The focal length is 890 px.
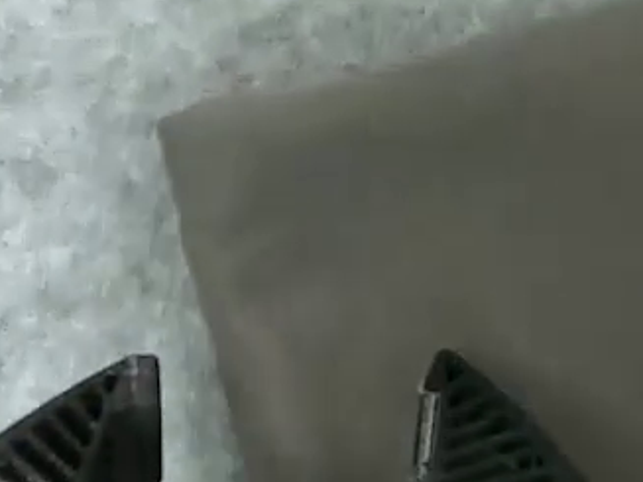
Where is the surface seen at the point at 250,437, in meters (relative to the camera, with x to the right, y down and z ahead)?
(-0.011, 0.030, 0.135)

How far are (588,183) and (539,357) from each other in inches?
1.03

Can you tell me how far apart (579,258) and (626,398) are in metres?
0.022

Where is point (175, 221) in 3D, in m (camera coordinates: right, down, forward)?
(-0.022, -0.003, 0.132)

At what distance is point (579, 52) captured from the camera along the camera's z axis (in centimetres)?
13.5

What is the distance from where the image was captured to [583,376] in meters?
0.139

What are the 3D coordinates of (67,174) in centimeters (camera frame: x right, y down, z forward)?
(-3.7, -1.0, 12.8)

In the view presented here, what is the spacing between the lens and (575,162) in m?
0.136

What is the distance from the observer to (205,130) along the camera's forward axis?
13.1 cm

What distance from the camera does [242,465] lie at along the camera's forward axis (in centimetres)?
13.7

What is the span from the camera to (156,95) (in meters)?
0.130

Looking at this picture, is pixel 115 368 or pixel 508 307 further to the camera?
pixel 508 307

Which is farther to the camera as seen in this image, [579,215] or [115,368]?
[579,215]

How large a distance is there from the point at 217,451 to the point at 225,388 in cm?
1.0

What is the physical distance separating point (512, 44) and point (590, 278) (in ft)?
0.118

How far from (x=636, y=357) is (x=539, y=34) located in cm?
4.9

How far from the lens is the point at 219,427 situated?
0.445 ft

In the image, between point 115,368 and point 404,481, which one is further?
point 404,481

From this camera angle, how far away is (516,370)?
13.8 cm

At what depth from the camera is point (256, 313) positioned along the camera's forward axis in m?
0.132
